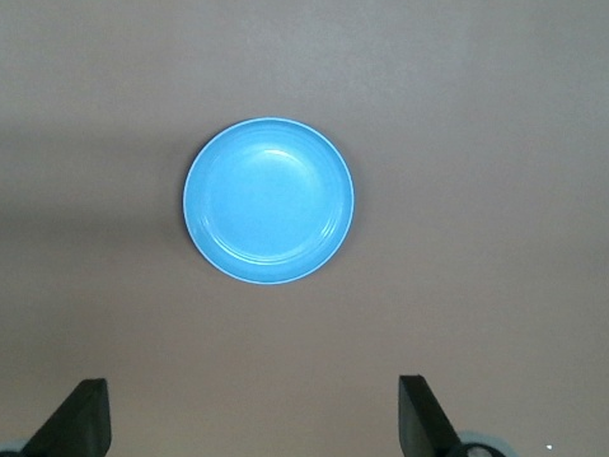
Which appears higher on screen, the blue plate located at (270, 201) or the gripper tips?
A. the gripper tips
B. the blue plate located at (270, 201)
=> B
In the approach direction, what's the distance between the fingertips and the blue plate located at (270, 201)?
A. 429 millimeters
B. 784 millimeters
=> A
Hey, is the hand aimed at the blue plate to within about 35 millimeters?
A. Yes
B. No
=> A
